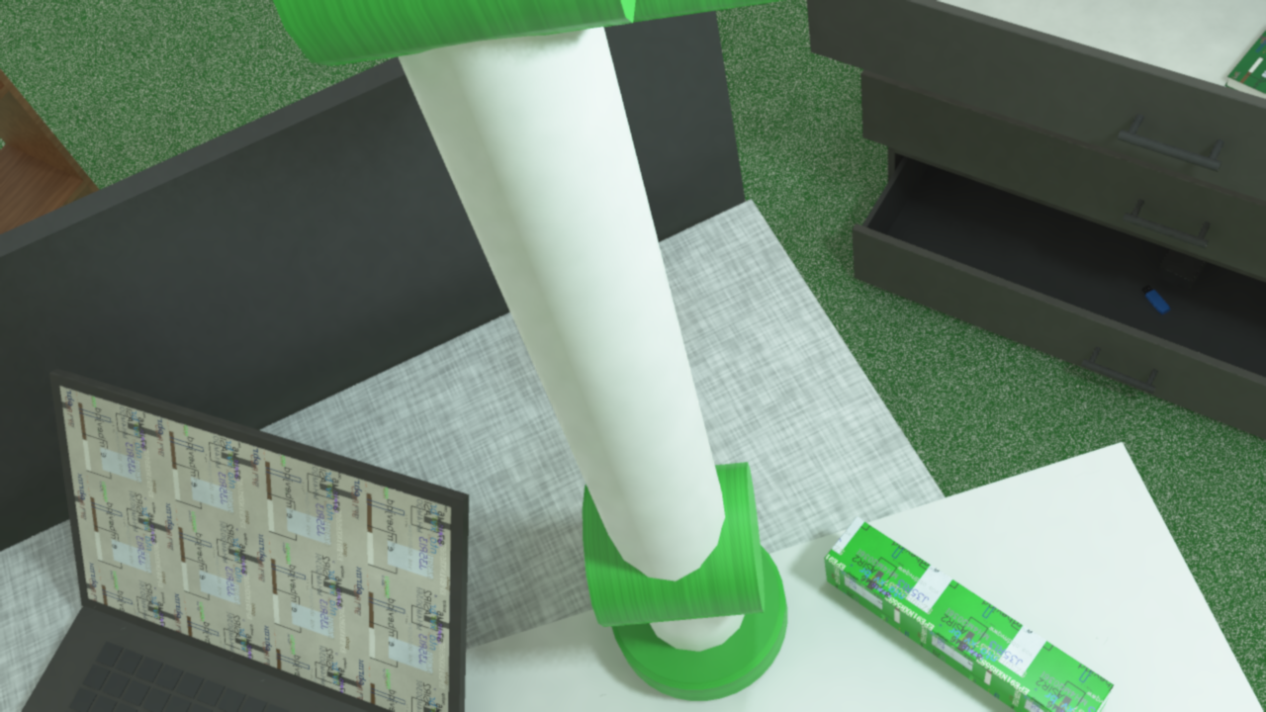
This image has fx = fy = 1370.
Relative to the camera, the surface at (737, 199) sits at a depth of 125.5 centimetres.
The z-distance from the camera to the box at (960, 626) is 91.9 centimetres.
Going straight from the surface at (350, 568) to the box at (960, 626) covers 41.7 centimetres.
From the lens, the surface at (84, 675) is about 104.6 centimetres away.
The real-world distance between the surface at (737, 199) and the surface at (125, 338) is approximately 54.2 centimetres.
